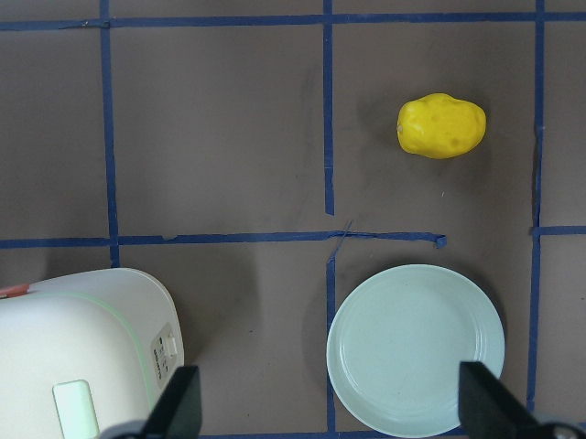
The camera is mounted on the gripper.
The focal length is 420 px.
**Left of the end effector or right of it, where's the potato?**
Right.

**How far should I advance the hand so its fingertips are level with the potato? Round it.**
Roughly 11 inches.

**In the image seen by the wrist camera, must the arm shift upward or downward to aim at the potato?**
Up.

